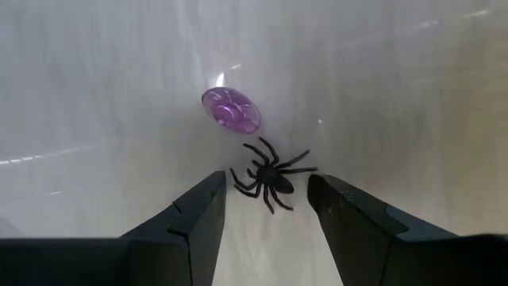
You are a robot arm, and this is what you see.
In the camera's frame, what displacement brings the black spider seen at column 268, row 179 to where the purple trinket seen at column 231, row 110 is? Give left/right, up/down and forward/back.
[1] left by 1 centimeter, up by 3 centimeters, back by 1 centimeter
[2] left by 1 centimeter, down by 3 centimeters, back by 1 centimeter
1
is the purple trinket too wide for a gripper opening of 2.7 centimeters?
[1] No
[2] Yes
1
